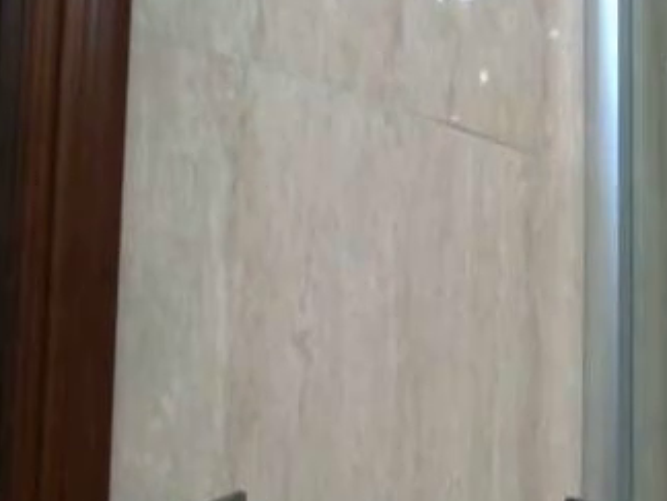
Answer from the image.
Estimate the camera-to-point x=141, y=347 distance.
It's 45.5 cm away.
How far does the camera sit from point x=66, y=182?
Looks like 42.4 cm.
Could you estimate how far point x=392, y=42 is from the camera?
Depth: 58.6 cm.
